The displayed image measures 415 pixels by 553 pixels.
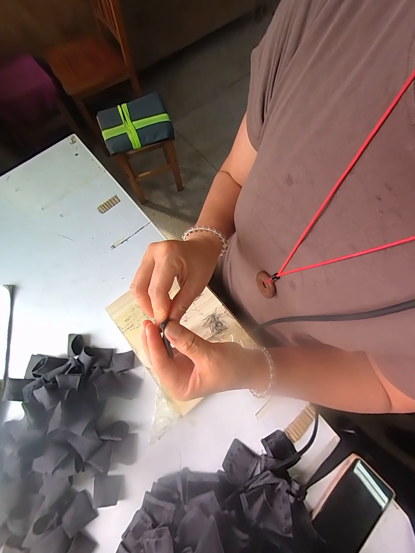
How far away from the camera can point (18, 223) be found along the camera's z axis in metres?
0.48

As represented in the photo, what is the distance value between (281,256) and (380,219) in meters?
0.09

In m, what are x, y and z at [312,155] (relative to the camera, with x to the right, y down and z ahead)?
(0.095, -0.109, 0.180)

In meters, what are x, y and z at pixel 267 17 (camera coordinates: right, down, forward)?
(0.533, -2.297, 1.769)

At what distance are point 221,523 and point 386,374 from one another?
309 millimetres

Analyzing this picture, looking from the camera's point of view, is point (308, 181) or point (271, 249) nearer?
point (308, 181)

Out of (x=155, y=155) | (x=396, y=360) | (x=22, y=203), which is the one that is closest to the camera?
(x=396, y=360)

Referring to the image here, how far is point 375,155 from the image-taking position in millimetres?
148

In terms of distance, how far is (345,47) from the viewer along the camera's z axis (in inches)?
5.92

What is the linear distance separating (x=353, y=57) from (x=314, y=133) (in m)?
0.05

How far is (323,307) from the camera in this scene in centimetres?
19.7

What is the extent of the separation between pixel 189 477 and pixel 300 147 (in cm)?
49.4

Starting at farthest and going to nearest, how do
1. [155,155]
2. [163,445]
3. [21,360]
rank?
[155,155], [21,360], [163,445]

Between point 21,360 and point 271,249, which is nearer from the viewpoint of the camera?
point 271,249

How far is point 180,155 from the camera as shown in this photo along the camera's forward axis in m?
1.37

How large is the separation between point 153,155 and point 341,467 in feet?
5.30

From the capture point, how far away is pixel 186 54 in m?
1.36

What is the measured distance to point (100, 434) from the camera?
0.34m

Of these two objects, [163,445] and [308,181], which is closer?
[308,181]

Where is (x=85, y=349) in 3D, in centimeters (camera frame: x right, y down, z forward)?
(-23.4, 14.0, 38.1)

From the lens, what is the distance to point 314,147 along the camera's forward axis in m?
0.18

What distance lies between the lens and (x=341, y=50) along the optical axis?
0.500 ft

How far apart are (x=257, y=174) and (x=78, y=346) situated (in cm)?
42.5
